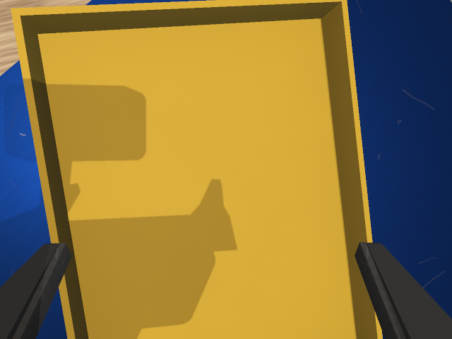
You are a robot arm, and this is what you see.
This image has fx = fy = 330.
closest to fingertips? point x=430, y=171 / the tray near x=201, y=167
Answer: The tray.
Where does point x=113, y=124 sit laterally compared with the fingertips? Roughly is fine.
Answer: 7 cm to the left.
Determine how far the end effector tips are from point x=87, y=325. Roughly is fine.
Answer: 17 cm.
